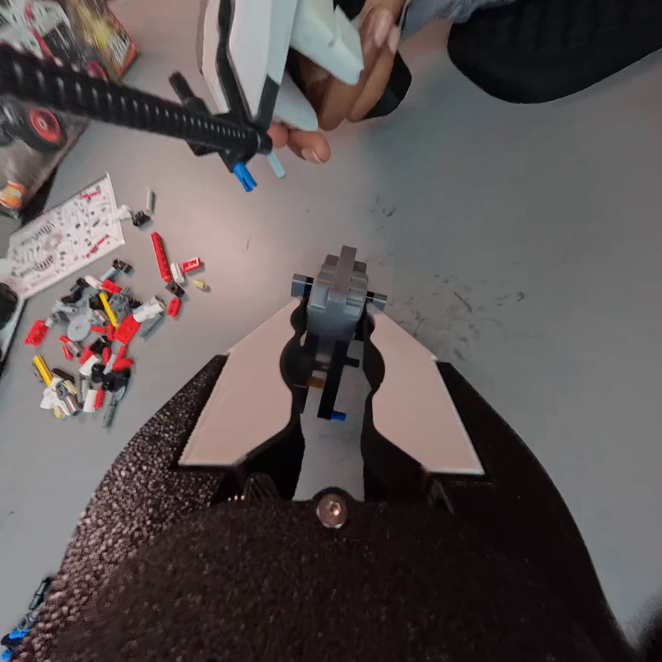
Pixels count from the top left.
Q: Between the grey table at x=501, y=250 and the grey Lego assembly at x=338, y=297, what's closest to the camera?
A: the grey Lego assembly
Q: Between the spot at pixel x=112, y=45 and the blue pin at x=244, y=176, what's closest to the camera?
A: the blue pin at x=244, y=176
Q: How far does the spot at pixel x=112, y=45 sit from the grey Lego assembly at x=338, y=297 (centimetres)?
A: 47.2 centimetres
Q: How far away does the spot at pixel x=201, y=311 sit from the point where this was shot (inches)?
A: 8.6 inches
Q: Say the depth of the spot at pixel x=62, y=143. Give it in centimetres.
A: 32.2 centimetres
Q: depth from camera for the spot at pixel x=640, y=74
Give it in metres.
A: 0.188 metres
